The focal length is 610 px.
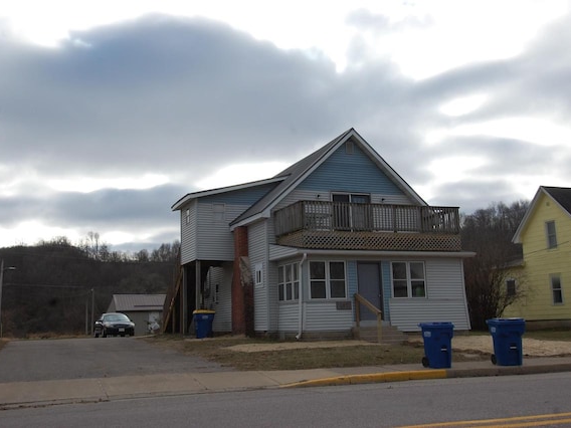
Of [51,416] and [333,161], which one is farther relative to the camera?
[333,161]

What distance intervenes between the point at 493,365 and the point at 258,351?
657cm

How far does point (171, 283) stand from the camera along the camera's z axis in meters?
32.5

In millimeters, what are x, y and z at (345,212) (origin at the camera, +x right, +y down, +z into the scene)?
(2197, -55, 22523)

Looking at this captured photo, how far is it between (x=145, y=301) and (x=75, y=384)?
6425cm

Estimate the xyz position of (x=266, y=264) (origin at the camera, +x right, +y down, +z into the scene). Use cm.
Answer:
(-71, 194, 2338)

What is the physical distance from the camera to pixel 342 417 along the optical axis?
7.93 meters

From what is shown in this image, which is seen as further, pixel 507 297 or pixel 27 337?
pixel 27 337

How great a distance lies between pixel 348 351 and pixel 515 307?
2099 cm

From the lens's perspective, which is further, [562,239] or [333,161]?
[562,239]

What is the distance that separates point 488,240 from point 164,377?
2723cm

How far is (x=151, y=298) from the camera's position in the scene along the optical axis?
245 ft

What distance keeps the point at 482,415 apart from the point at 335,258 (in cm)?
1420

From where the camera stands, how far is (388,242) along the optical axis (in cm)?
2238

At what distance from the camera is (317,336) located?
69.5 feet

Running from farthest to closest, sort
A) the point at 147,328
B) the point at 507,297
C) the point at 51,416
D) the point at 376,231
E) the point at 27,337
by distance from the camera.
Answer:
1. the point at 147,328
2. the point at 27,337
3. the point at 507,297
4. the point at 376,231
5. the point at 51,416

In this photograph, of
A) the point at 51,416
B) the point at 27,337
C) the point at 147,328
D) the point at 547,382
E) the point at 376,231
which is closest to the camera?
the point at 51,416

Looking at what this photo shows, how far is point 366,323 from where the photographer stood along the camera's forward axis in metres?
21.9

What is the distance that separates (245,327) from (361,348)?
7.65 meters

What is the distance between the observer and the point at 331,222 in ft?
72.5

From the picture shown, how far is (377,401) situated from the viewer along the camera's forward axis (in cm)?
930

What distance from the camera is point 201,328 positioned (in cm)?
2441

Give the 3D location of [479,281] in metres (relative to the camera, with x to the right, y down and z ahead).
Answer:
(8.74, 3.07, 27.76)
